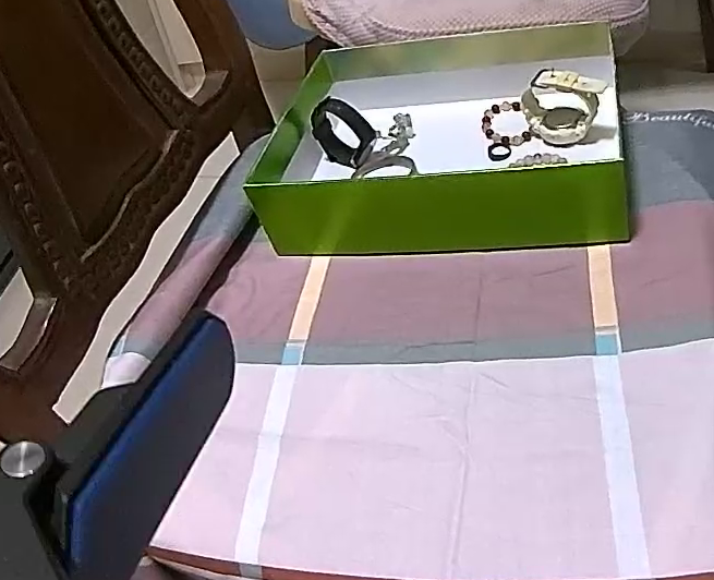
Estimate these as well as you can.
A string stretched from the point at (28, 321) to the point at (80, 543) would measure 15.4 inches.
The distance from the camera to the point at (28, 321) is 16.3 inches.
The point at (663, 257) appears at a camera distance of 16.5 inches.
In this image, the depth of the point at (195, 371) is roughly 4.1 inches.
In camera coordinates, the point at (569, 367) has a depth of 15.5 inches.
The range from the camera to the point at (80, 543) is 2.7 inches.
